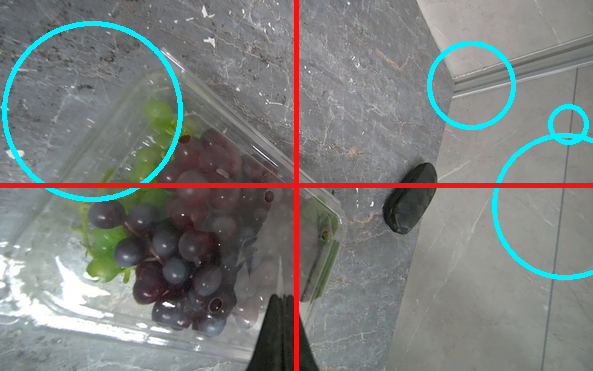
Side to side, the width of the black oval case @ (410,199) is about 6.6 cm.
